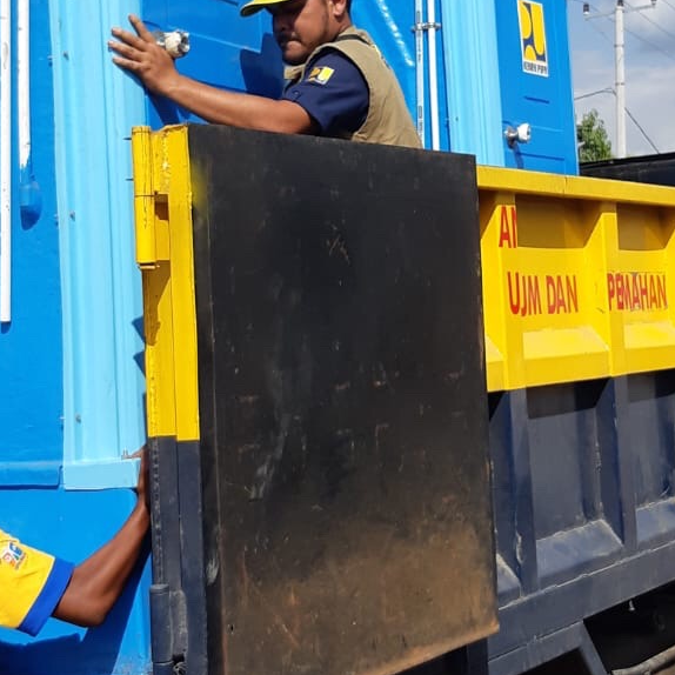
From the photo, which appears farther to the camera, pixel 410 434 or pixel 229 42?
pixel 229 42

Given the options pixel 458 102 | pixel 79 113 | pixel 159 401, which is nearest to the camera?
pixel 159 401

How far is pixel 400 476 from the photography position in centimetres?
279

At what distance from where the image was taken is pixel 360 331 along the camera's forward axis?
2.68 meters

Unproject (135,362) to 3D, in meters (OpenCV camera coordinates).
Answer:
(-0.45, 0.05, 3.11)

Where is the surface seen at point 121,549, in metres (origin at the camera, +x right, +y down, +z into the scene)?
(-0.41, 0.40, 2.73)

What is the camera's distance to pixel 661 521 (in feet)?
13.5

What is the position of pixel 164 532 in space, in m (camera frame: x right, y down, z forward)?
(-0.29, 0.33, 2.40)

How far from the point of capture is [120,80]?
3.05m

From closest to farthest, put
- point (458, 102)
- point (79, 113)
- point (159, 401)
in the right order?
point (159, 401) < point (79, 113) < point (458, 102)

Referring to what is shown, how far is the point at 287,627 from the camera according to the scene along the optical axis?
2.50 m

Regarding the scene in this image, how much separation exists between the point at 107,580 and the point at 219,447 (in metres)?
0.51

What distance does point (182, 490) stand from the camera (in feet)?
7.85

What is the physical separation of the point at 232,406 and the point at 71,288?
76 cm

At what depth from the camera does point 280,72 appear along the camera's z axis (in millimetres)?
3699

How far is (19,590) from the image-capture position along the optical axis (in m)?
2.65

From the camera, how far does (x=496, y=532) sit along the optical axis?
3309 millimetres

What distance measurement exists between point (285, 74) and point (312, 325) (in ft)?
4.18

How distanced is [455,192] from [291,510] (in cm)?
85

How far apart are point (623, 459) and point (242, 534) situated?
1716 millimetres

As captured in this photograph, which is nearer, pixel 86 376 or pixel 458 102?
pixel 86 376

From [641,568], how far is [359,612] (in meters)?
1.48
